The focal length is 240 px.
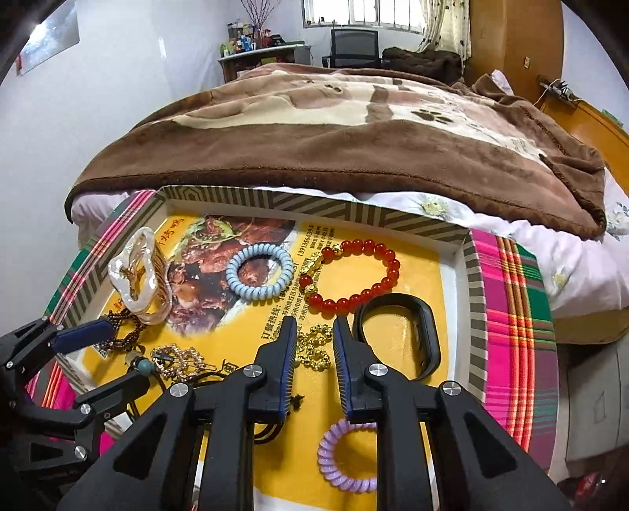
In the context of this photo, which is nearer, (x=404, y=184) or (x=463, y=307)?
(x=463, y=307)

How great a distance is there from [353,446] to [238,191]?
0.23 m

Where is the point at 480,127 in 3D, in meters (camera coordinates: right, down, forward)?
(0.562, -0.458, 0.567)

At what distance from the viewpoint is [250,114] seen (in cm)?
54.0

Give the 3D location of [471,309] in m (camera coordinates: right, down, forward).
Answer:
(0.109, 0.031, 0.138)

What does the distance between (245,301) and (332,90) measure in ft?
2.45

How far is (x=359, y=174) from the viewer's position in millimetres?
345

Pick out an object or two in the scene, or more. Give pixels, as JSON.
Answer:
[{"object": "black band", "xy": [397, 334]}, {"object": "gold chain", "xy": [314, 347]}]

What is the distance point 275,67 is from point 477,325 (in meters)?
1.61

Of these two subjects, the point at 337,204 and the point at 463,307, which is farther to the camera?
the point at 337,204

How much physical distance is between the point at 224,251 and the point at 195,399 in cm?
15.9

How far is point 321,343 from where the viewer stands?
0.498 feet

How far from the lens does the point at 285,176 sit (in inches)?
13.75

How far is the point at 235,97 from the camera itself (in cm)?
64.3

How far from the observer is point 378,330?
15.5 cm

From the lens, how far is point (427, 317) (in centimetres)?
14.0

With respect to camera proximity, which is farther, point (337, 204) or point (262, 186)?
point (262, 186)

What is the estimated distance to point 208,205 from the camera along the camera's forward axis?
24.1 centimetres
